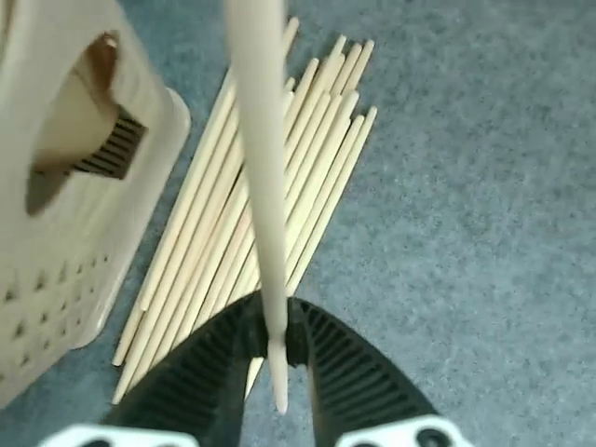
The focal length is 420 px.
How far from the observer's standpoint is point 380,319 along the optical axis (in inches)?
9.48

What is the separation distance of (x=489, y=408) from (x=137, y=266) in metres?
0.218

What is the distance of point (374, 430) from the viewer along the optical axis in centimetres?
7.9

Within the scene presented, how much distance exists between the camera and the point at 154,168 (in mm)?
212

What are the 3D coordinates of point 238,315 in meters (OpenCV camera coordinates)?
(-0.020, 0.025, 0.116)

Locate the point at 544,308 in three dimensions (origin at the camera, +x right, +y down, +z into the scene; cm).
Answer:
(14.1, 5.1, 25.2)

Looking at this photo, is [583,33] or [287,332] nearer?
[287,332]

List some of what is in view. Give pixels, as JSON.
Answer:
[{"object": "basket", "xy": [64, 196]}, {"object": "single chopstick", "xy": [261, 140]}]

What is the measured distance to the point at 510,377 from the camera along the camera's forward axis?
0.251m

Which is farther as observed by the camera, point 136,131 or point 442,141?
point 442,141

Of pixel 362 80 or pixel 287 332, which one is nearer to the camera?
pixel 287 332

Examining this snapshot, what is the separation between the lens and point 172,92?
0.221 m

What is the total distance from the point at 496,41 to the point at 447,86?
4.1 cm

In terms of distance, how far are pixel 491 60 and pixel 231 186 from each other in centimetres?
16.8

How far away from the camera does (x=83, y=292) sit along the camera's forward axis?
182 mm

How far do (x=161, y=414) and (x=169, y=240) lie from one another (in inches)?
5.91

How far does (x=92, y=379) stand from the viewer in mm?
225

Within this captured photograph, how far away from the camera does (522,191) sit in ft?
0.820
